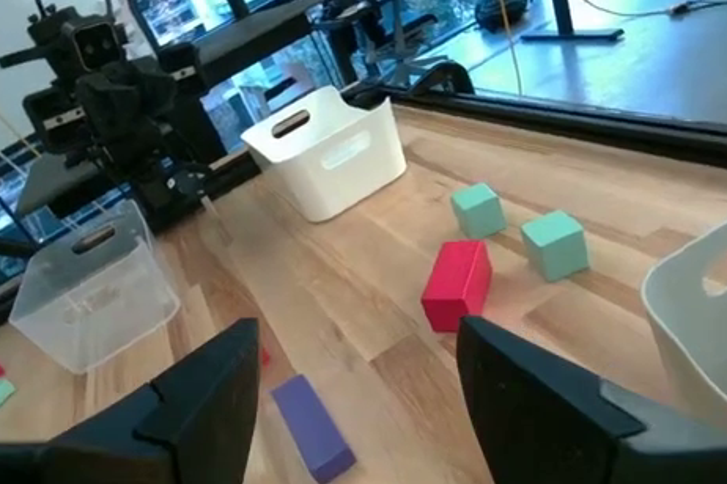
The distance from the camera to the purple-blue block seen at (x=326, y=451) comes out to 28 centimetres.
